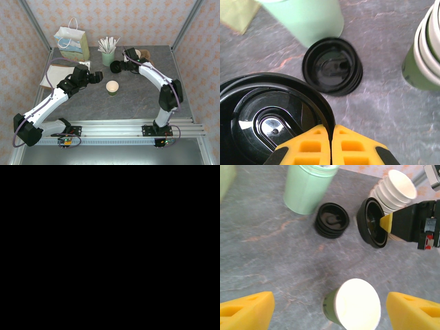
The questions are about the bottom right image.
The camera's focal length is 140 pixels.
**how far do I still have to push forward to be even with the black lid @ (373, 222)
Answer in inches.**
7.6

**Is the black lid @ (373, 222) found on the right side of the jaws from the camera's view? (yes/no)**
Yes.

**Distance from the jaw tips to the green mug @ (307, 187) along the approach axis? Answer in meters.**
0.260

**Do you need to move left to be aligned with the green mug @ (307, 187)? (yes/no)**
Yes.

